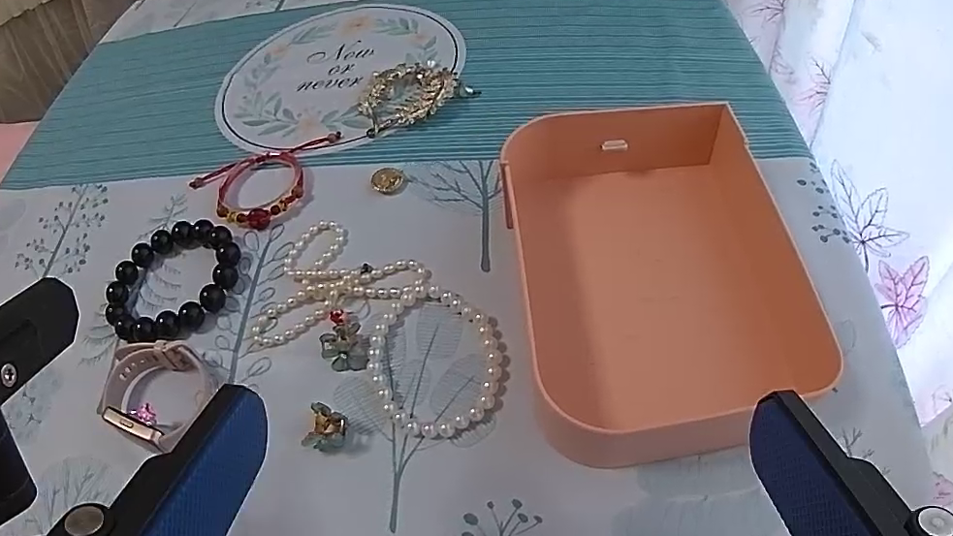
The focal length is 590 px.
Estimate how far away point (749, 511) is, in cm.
22.1
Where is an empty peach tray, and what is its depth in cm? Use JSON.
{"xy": [676, 445], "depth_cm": 22.6}
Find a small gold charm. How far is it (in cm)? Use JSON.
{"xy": [387, 180], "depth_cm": 35.7}
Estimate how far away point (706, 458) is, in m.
0.239
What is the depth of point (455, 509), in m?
0.233
